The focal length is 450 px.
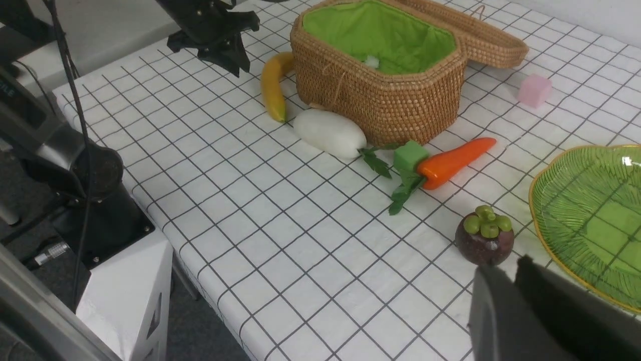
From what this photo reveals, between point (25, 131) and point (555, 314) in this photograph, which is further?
point (25, 131)

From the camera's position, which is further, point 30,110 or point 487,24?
point 487,24

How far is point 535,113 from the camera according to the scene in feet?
2.353

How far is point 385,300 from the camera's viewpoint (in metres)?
0.522

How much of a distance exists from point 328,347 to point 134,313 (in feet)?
0.862

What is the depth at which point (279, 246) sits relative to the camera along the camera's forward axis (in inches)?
22.94

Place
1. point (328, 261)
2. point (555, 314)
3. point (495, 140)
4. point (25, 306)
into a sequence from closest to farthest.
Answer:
point (555, 314) < point (25, 306) < point (328, 261) < point (495, 140)

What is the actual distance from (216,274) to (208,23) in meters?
0.332

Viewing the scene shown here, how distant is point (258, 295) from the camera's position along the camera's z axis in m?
0.539

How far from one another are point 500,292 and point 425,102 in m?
0.551

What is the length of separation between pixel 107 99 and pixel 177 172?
0.874ft

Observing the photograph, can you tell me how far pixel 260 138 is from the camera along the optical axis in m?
0.727

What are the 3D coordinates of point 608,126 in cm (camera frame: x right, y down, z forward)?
(41.8, -9.3, 68.5)

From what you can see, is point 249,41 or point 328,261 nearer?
point 328,261

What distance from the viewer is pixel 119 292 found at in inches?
23.09

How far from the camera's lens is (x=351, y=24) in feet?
2.535

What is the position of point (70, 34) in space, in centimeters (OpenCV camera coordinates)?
(-58.0, -34.4, 102.0)

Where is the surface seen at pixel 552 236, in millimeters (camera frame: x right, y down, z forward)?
(272, 59, 561)

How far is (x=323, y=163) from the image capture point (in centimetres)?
67.9

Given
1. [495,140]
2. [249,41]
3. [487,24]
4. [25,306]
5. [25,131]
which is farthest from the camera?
[249,41]

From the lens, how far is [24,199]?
1.785 metres

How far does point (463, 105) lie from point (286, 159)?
1.001ft

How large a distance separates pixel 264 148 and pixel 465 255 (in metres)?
0.348
